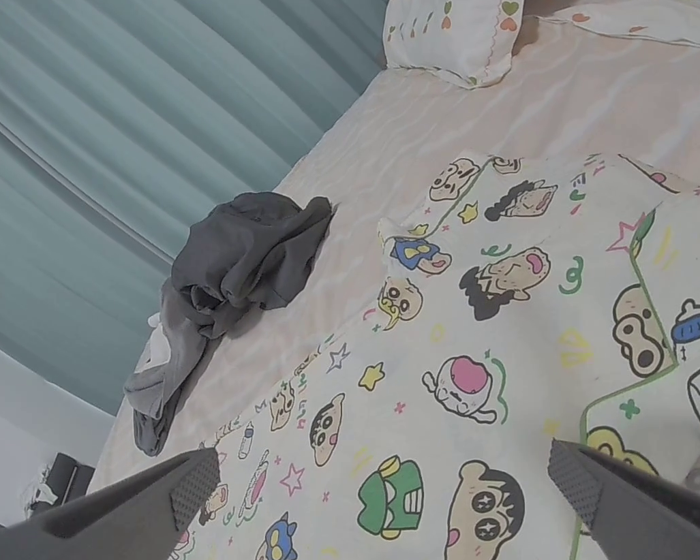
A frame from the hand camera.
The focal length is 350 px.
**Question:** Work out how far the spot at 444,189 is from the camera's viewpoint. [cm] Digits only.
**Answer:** 31.2

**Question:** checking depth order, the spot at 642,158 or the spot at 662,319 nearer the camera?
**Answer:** spot at 662,319

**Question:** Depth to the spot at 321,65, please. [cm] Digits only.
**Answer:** 125.9

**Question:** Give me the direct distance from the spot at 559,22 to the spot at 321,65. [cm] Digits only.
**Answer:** 110.2

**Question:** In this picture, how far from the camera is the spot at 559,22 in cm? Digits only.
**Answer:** 35.8

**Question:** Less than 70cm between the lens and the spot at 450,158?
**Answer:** yes

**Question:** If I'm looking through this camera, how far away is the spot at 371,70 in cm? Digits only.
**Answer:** 132.2

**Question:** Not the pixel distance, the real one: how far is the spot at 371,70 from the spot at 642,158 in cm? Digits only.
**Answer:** 138.8

